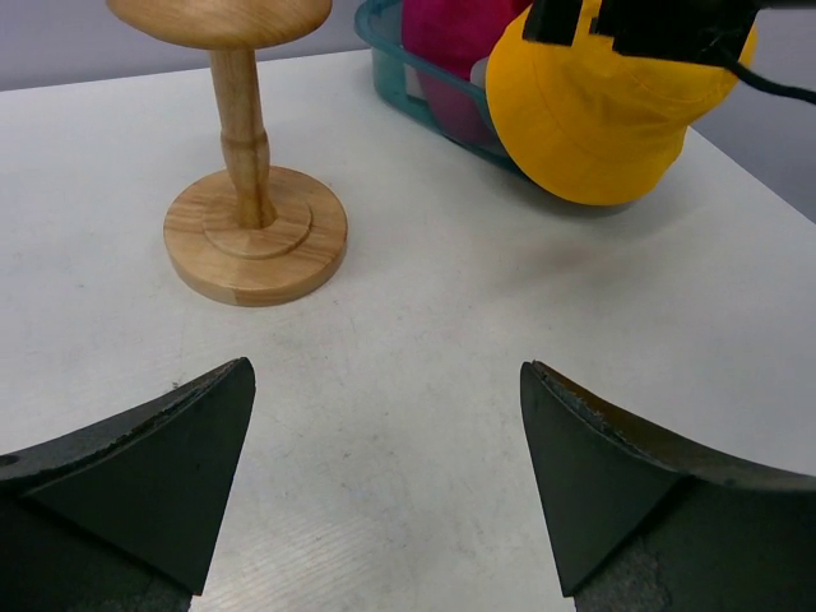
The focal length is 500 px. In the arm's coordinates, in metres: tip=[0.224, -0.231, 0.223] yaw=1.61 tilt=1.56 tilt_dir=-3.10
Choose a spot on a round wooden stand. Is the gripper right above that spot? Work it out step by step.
Round wooden stand: at (256, 232)
Going straight down, the gripper lands at: (347, 545)
Gap right in the picture ≈ -0.099 m
Gap up in the picture ≈ 0.230 m
Picture right, in the arm's axes = (cos(yaw), sin(yaw)) = (cos(1.61), sin(1.61)) = (-0.039, 0.999)
Picture up, in the arm's axes = (-sin(yaw), cos(yaw)) = (-0.999, -0.039)
Move = gap right × picture right + gap up × picture up = -0.099 × (-0.039, 0.999) + 0.230 × (-0.999, -0.039) = (-0.226, -0.108) m
Target = tip + move = (0.224, -0.231) + (-0.226, -0.108) = (-0.002, -0.339) m
Distance to move = √((-0.226)² + (-0.108)²) = 0.250 m
Lined up (within 0.02 m)? 0.250 ≥ 0.02, so no
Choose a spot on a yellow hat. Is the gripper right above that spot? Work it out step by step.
Yellow hat: at (590, 120)
Going straight down, the gripper lands at: (347, 545)
Gap right in the picture ≈ 0.176 m
Gap up in the picture ≈ 0.328 m
Picture right, in the arm's axes = (cos(yaw), sin(yaw)) = (cos(1.61), sin(1.61)) = (-0.039, 0.999)
Picture up, in the arm's axes = (-sin(yaw), cos(yaw)) = (-0.999, -0.039)
Move = gap right × picture right + gap up × picture up = 0.176 × (-0.039, 0.999) + 0.328 × (-0.999, -0.039) = (-0.335, 0.163) m
Target = tip + move = (0.224, -0.231) + (-0.335, 0.163) = (-0.111, -0.068) m
Distance to move = √((-0.335)² + 0.163²) = 0.373 m
Lined up (within 0.02 m)? 0.373 ≥ 0.02, so no
